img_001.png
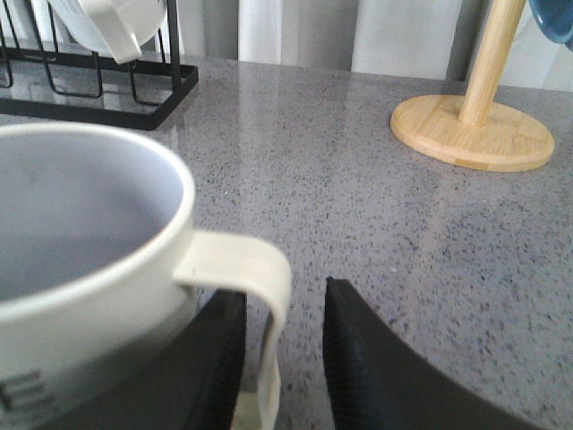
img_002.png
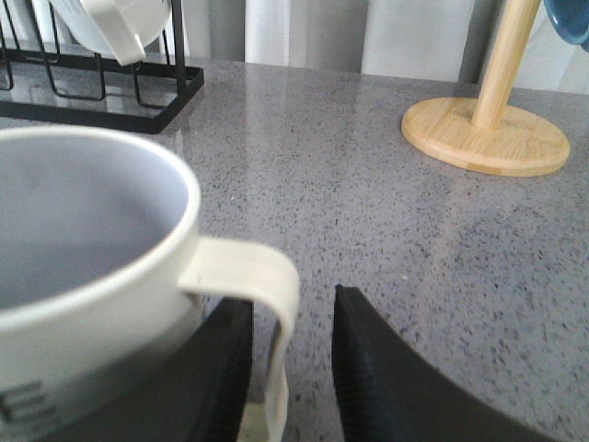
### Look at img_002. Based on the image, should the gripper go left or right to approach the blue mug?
right

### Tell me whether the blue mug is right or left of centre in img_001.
right

